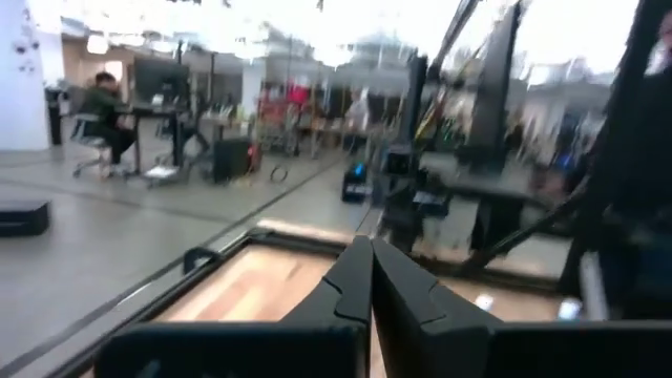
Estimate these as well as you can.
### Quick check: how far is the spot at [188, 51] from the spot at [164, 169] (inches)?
69.0

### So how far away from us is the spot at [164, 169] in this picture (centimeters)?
371.0

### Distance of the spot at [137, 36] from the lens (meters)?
4.348

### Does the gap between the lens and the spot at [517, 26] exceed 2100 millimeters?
No

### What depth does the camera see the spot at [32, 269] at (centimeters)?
189.3

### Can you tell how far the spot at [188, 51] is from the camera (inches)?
174.5

